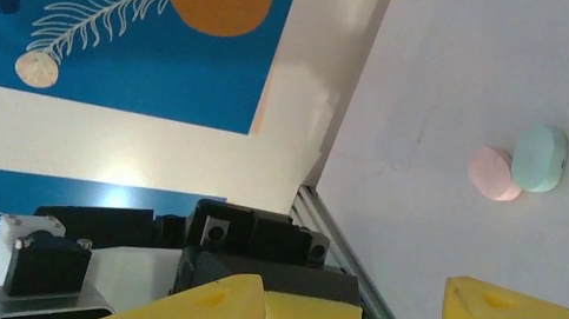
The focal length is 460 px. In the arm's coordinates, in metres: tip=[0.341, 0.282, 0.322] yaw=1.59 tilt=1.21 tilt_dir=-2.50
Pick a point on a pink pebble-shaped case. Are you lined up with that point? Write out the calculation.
Pink pebble-shaped case: pixel (490, 174)
Where the gripper would land, going straight down: right of the image
Offset right in the image ≈ -0.201 m
Offset up in the image ≈ 0.128 m
Image right, in the arm's axes = (cos(yaw), sin(yaw)) = (cos(1.59), sin(1.59)) = (-0.019, 1.000)
Image up, in the arm's axes = (-sin(yaw), cos(yaw)) = (-1.000, -0.019)
Move = offset right × image right + offset up × image up = -0.201 × (-0.019, 1.000) + 0.128 × (-1.000, -0.019) = (-0.124, -0.203) m
Target = tip + move = (0.341, 0.282) + (-0.124, -0.203) = (0.217, 0.079) m
Distance to move = √((-0.124)² + (-0.203)²) = 0.238 m
Lined up (within 0.02 m)? 0.238 ≥ 0.02, so no
